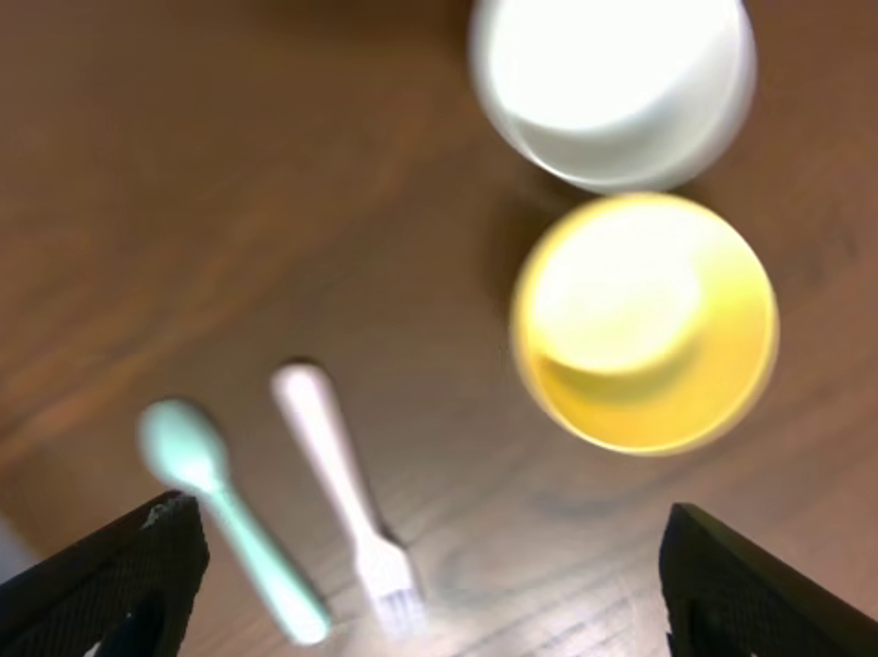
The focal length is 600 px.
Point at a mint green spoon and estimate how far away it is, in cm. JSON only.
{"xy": [184, 459], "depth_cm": 32.0}
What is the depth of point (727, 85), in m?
0.294
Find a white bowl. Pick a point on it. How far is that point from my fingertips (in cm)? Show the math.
Where the fingertips would meet: at (422, 548), depth ≈ 9.5 cm
White bowl: at (615, 80), depth ≈ 30.7 cm
Ahead = object depth − fingertip depth = 30.7 − 9.5 = 21.2 cm
Right of the fingertips ≈ 9.9 cm
Down from the fingertips ≈ -16.3 cm
Straight-line distance = √(ahead² + right² + down²) = √(21.2² + 9.9² + (-16.3)²) = 28.5 cm
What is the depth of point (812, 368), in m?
0.320
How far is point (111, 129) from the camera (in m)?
0.316
